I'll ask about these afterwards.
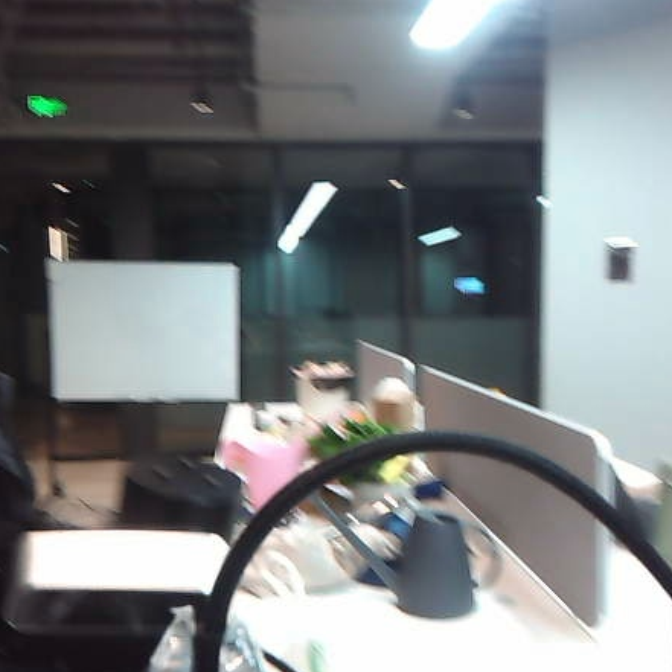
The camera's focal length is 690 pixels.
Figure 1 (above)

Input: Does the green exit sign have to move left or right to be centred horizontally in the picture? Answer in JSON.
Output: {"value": "right"}
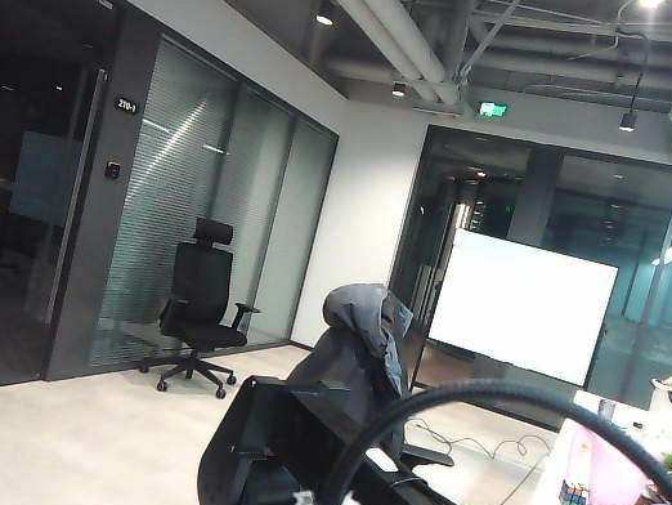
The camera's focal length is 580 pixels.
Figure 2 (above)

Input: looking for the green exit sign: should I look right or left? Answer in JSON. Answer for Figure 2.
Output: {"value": "right"}
